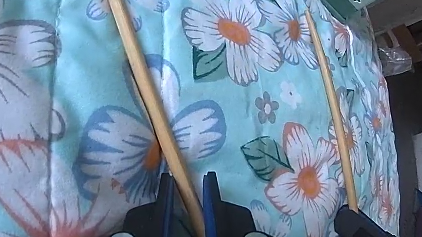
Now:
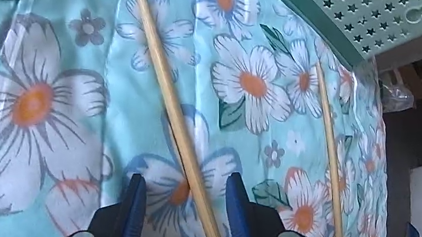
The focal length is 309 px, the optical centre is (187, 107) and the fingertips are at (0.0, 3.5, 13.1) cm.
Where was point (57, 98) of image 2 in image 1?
out of view
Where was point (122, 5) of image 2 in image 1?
out of view
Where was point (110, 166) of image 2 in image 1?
[61, 122]
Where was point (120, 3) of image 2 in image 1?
out of view
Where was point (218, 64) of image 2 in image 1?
[190, 10]
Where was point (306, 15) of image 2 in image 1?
out of view
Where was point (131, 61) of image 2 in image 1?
[86, 9]
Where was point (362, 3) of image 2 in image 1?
out of view
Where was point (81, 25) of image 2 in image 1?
out of view
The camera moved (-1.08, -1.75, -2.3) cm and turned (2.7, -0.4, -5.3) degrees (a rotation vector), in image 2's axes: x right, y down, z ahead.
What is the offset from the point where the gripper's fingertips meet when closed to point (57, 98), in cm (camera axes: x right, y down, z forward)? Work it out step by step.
Same point in image 1: out of view, so can't triangulate
Depth: about 11.1 cm
Right of the camera: about -4.9 cm
Down from the camera: about -0.4 cm
Offset = (right, down, depth) - fingertips = (-4.9, -0.4, 11.1) - (0.0, 3.5, 13.1) = (-4.9, -3.9, -2.0) cm
Between the fingers? no
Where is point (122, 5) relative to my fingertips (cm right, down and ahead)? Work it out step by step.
Same point in image 1: out of view, so can't triangulate
Depth: about 15.0 cm
Right of the camera: about -3.3 cm
Down from the camera: about -5.3 cm
Offset = (right, down, depth) - fingertips = (-3.3, -5.3, 15.0) - (0.0, 3.5, 13.1) = (-3.3, -8.8, 1.9) cm
Between the fingers? no
